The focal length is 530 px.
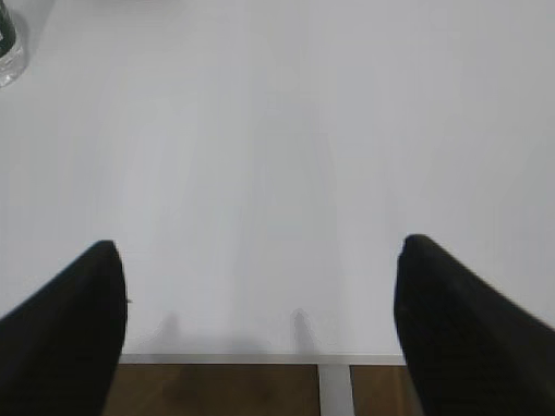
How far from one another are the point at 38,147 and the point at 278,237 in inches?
6.41

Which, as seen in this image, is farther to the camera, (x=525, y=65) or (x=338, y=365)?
(x=525, y=65)

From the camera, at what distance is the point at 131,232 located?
30.6 centimetres

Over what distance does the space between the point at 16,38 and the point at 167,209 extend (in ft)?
0.54

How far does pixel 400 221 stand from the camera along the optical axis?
320 mm

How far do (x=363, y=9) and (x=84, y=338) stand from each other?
0.39 m

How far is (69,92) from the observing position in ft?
1.19

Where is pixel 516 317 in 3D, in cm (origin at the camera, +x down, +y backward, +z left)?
(1.7, -8.8, -3.8)

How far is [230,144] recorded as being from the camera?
1.131 ft

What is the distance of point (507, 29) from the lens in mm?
420

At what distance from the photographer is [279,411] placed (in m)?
0.26

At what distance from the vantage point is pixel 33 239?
301 millimetres

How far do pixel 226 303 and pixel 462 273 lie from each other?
0.20 m

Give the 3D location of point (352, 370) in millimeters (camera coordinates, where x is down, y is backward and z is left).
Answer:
(81, -274, -37)

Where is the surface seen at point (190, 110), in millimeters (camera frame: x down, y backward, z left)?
(-66, -358, 59)

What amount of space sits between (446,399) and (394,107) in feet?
0.97

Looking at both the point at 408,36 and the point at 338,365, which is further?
the point at 408,36

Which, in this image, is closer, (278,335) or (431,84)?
(278,335)

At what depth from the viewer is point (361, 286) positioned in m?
0.30

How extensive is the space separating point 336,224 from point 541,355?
240 mm

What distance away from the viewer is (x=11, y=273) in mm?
289
